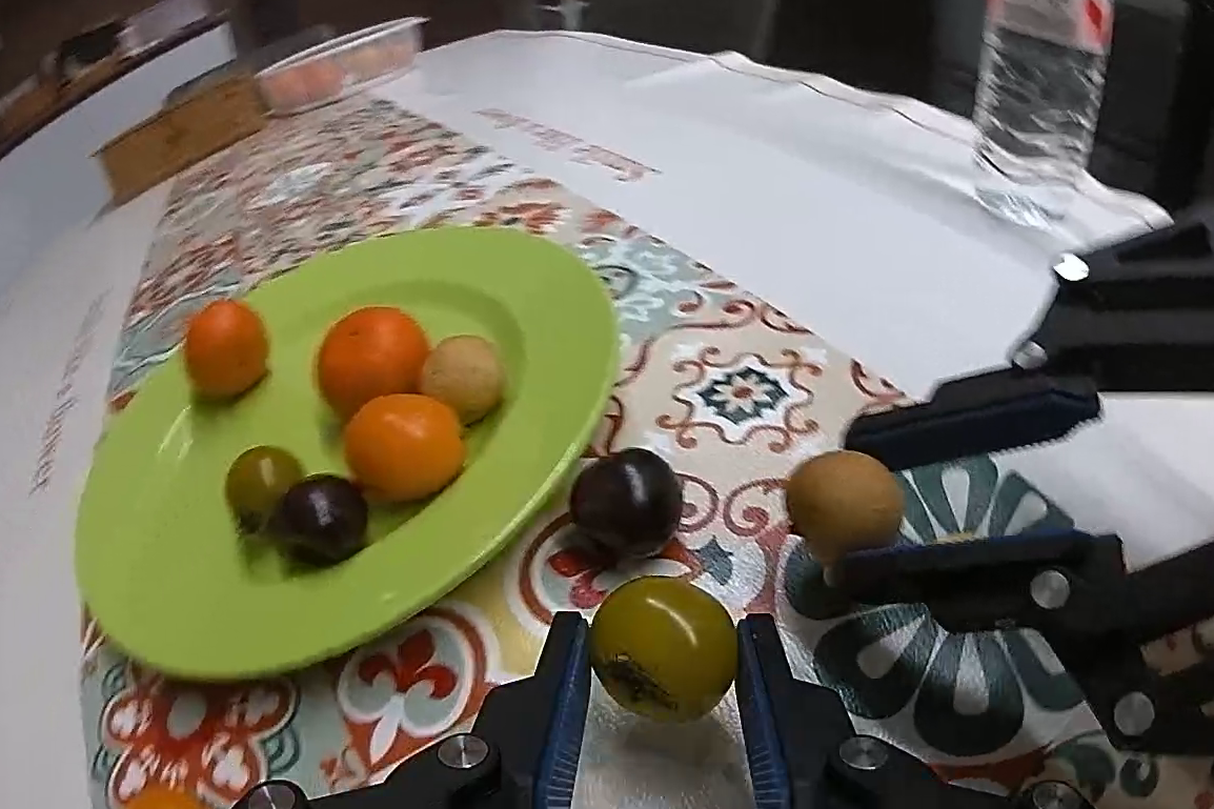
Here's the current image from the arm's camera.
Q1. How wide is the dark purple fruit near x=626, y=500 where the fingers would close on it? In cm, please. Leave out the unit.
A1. 2.9

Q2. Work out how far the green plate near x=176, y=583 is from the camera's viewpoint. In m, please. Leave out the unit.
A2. 0.158

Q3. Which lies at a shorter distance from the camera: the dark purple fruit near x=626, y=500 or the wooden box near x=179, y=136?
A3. dark purple fruit

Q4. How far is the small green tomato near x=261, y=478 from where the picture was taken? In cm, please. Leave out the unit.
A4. 16.5

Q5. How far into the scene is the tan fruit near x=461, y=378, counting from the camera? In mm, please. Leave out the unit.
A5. 188

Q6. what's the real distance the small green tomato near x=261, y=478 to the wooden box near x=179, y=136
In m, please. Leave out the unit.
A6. 0.865

